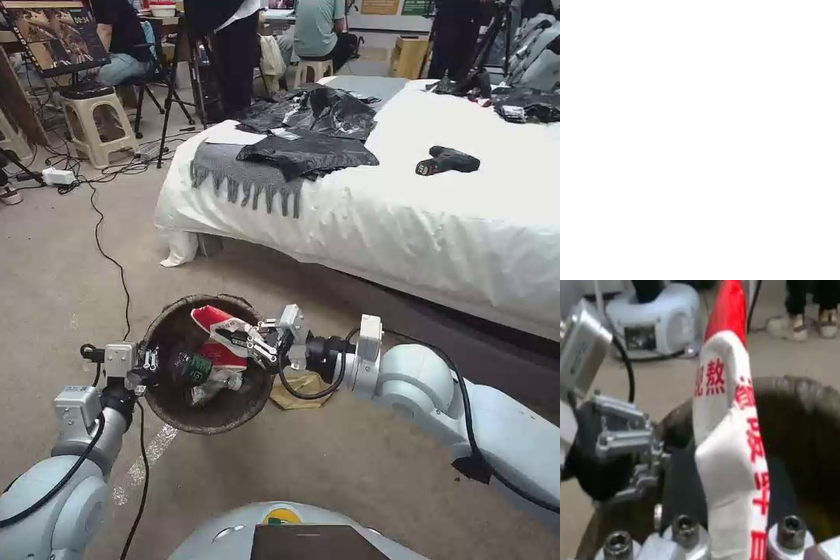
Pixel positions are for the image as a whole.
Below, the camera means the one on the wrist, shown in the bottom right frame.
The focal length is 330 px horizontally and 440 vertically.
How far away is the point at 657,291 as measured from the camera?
1.84 m

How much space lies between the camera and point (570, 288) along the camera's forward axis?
2.84 meters

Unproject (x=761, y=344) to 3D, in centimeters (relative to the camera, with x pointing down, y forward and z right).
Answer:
(-31.4, 189.1, 34.7)

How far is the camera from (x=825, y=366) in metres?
1.59

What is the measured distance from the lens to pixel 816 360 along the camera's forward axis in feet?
5.41

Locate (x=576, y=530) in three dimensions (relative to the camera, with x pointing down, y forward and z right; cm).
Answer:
(23.4, 90.3, -34.7)

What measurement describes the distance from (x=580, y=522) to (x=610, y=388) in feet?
2.54

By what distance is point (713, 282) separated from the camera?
10.124ft

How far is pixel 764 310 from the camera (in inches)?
92.05

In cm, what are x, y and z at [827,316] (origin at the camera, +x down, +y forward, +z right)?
(-43.1, 188.7, 71.1)

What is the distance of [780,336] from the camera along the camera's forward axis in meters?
1.96

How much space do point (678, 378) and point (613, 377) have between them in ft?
1.15

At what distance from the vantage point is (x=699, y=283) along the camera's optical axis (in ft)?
9.79

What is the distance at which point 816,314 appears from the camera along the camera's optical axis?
84.59 inches
